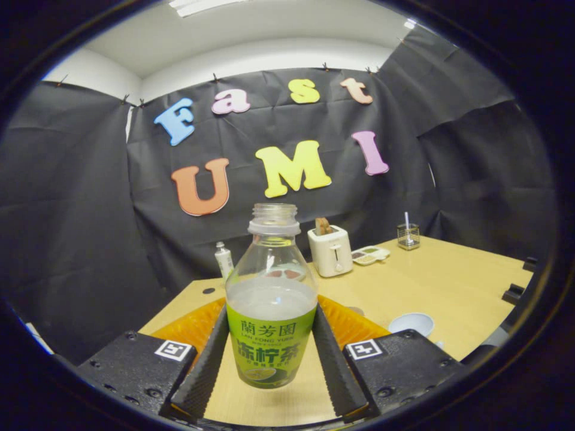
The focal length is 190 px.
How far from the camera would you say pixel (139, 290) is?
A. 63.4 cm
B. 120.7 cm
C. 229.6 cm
A
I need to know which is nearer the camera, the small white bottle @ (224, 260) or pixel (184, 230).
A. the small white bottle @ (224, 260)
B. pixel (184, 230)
A
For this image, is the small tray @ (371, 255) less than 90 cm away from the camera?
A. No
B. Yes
B
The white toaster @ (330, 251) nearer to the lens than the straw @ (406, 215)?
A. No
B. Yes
B
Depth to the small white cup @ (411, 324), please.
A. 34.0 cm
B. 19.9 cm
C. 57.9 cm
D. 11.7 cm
B
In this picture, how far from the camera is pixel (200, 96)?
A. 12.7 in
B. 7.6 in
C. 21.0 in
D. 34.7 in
D
